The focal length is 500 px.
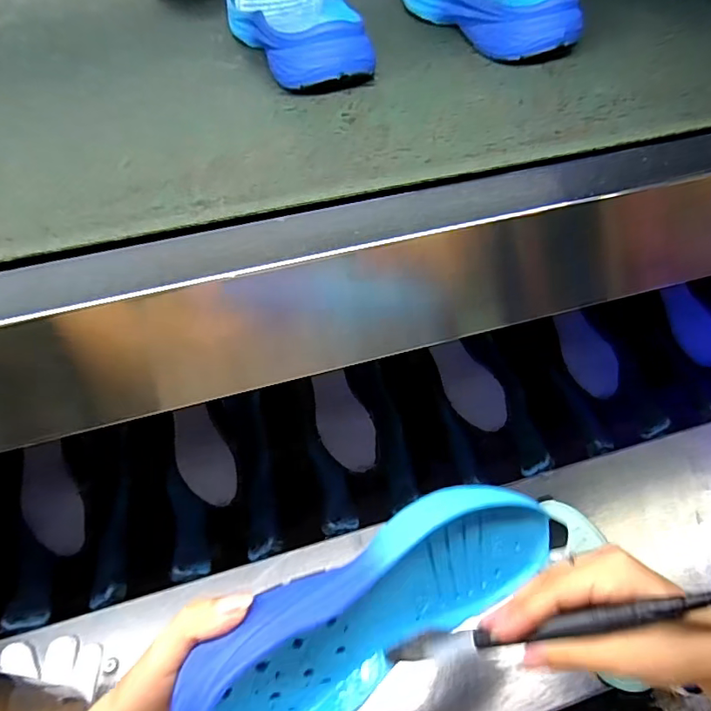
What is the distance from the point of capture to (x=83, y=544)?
2.202 ft

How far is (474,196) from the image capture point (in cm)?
29.6

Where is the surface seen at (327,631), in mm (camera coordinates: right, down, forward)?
(-14, 156, 281)

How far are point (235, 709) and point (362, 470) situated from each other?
1.429 ft

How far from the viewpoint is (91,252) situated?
318 millimetres

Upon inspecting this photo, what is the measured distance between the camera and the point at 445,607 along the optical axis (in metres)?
0.319

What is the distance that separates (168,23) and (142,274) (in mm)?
371

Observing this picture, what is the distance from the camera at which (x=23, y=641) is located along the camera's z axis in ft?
1.832

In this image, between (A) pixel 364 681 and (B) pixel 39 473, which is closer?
(A) pixel 364 681

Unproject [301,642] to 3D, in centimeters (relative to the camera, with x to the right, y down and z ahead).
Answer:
(-2.7, 15.7, 27.3)

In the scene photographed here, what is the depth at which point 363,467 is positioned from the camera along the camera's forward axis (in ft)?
2.264

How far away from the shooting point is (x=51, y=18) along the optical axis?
1.830 ft

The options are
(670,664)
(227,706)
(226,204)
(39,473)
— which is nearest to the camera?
(670,664)

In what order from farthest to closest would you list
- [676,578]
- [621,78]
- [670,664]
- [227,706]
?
[676,578] → [621,78] → [227,706] → [670,664]

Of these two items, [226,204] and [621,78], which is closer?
[226,204]

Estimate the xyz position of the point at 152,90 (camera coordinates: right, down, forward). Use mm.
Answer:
(-155, -209, 444)

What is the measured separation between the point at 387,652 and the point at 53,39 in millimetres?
593

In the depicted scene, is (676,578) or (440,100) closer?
(440,100)

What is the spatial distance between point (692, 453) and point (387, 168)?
548mm

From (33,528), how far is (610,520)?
0.707m

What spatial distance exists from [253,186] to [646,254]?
724 millimetres

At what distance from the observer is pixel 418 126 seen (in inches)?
14.32

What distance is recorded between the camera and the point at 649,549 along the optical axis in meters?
0.529
